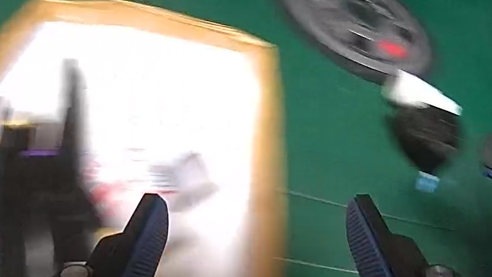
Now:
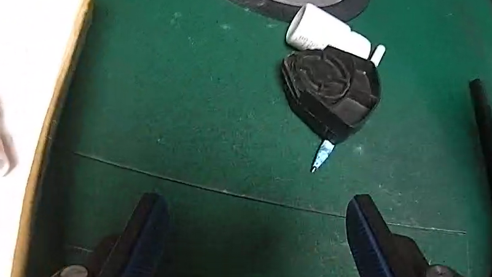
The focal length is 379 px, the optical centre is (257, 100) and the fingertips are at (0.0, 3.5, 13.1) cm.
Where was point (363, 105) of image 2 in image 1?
[453, 146]
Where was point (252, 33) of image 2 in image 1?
[361, 94]
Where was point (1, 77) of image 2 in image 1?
[191, 124]
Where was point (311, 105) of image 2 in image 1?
[417, 146]
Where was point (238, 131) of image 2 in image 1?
[363, 166]
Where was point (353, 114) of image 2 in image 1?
[448, 151]
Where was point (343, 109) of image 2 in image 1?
[441, 148]
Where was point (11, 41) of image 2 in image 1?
[193, 97]
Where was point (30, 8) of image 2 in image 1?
[204, 71]
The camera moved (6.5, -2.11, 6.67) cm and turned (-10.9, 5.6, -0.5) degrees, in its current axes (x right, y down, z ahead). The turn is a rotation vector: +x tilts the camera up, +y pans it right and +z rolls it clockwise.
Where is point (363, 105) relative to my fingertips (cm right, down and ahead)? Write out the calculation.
Match in image 1: (453, 146)
Lens distortion: too large to triangulate
Depth by eye ≈ 23.1 cm
Right of the camera ≈ 6.7 cm
Down from the camera ≈ 0.3 cm
Offset = (right, down, depth) − fingertips = (6.7, 0.3, 23.1) − (0.0, 3.5, 13.1) = (6.7, -3.2, 10.0) cm
Is that point where the fingertips would close? no
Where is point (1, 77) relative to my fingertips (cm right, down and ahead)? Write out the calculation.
Match in image 1: (191, 124)
Lens distortion: too large to triangulate
Depth by eye ≈ 17.0 cm
Right of the camera ≈ -13.8 cm
Down from the camera ≈ -1.3 cm
Offset = (right, down, depth) − fingertips = (-13.8, -1.3, 17.0) − (0.0, 3.5, 13.1) = (-13.8, -4.8, 3.9) cm
Is that point where the fingertips would close? no
